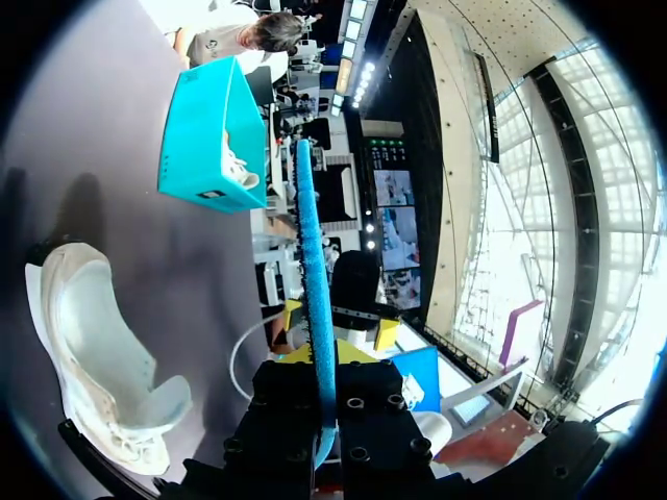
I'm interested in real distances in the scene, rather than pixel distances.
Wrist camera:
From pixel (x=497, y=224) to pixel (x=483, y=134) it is 256 centimetres.
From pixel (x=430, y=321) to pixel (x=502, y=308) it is 242 centimetres.
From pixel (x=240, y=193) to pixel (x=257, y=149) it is 31 centimetres.
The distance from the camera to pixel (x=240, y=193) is 44 centimetres.
